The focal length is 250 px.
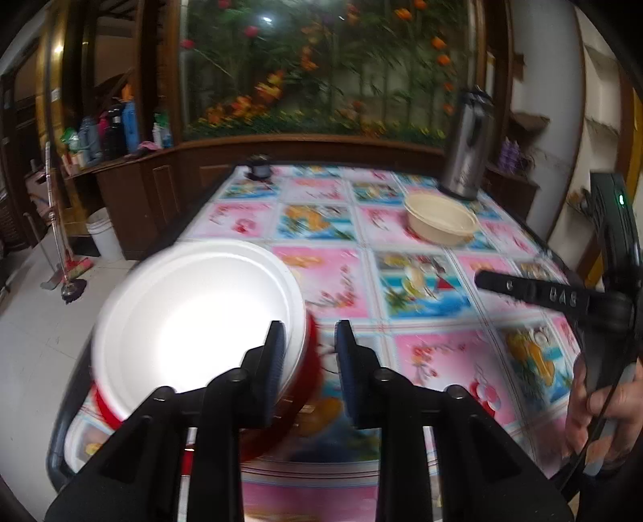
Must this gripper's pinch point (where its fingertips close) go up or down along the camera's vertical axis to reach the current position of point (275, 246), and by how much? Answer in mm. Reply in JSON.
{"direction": "up", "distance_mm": 60}

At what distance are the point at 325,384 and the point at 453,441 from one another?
0.165 m

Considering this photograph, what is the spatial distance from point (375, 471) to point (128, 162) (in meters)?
1.638

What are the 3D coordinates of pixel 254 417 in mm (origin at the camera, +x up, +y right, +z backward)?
(-47, -16, -63)

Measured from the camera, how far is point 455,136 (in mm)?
493

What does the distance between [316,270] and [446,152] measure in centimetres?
52.8

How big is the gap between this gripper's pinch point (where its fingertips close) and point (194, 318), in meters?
0.094

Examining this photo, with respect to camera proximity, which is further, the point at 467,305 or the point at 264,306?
the point at 467,305

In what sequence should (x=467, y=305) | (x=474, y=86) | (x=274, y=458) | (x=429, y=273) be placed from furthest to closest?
(x=474, y=86), (x=429, y=273), (x=467, y=305), (x=274, y=458)

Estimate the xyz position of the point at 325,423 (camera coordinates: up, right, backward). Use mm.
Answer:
(-130, 13, -170)

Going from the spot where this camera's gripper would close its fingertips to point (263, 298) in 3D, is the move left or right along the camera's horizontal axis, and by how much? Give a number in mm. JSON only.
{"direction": "left", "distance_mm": 30}

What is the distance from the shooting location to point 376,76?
3.515ft

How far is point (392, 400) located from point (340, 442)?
136 mm

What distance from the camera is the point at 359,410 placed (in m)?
0.065

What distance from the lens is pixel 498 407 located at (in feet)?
0.525

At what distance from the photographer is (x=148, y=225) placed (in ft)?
4.436

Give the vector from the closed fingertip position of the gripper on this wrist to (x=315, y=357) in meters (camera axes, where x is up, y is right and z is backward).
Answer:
(-0.051, 0.006, -0.085)

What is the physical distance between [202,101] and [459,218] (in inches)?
57.39

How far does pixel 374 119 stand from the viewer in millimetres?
1221

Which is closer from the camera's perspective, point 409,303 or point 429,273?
point 409,303

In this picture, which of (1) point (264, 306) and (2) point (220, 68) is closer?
(1) point (264, 306)

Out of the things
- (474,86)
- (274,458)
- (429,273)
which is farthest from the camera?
(474,86)

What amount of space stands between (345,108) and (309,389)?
55.91 inches

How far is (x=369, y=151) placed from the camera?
1.246 m

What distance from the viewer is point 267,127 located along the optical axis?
1.229 m

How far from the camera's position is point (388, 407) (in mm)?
61

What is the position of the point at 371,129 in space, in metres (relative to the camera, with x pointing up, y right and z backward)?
(0.766, 0.358, -1.236)
